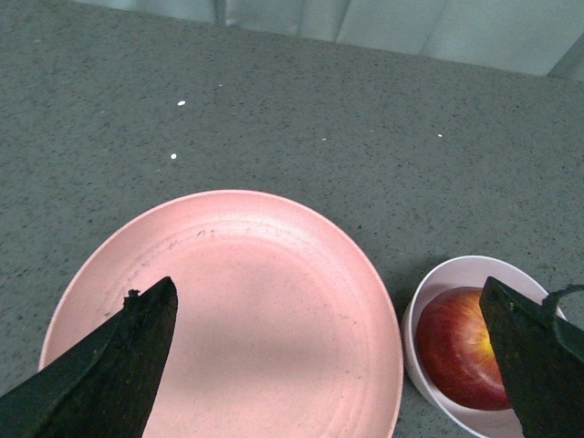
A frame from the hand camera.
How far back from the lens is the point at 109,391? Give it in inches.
Its depth is about 2.7 in.
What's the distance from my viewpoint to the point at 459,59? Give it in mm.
433 mm, roughly.
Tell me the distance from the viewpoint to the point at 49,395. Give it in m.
0.061 m from the camera.
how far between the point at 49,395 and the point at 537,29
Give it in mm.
512 mm or so.
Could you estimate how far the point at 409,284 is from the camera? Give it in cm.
29.5 cm from the camera.
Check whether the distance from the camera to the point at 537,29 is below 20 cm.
no
